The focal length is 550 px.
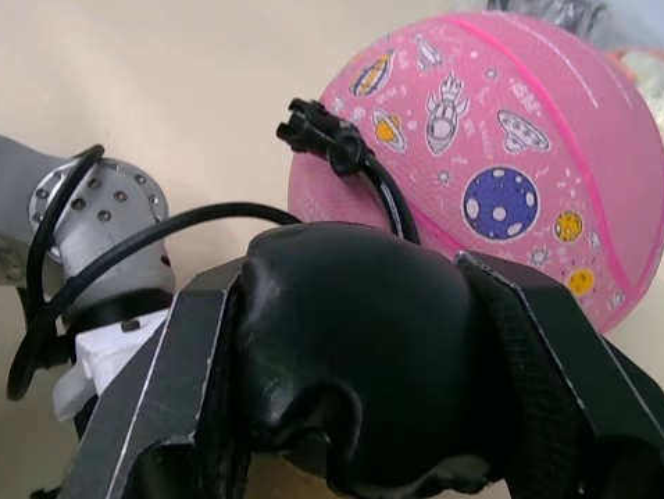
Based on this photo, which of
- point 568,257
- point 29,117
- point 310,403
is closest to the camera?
point 310,403

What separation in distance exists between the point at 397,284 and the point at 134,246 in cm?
14.1

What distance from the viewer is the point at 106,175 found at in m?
0.233

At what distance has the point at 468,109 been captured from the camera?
0.205 meters

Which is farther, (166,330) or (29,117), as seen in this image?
(29,117)

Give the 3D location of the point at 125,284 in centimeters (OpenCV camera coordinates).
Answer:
(-8.4, 1.4, 21.6)

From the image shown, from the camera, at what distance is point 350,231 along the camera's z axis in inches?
3.33

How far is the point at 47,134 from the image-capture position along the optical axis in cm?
40.5

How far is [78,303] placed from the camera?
20.8cm

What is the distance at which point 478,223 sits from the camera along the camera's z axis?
0.660 feet

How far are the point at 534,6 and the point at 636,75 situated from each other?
18.3 cm

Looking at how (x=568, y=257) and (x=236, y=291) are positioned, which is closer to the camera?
(x=236, y=291)

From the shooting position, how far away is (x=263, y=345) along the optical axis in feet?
0.224

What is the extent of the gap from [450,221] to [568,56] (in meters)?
0.085

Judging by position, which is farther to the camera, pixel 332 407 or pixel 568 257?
pixel 568 257

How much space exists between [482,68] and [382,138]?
0.153 feet

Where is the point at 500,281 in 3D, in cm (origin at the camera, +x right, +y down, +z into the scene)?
(2.4, 0.5, 7.9)

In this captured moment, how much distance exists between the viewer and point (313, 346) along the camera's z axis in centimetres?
6.8

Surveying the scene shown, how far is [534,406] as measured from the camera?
6.8 centimetres

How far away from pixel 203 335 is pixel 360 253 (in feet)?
0.083

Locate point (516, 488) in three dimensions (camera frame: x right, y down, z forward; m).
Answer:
(0.024, 0.032, 0.073)

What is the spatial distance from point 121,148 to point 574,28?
0.557 meters

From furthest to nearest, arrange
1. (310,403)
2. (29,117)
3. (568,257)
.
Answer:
(29,117)
(568,257)
(310,403)
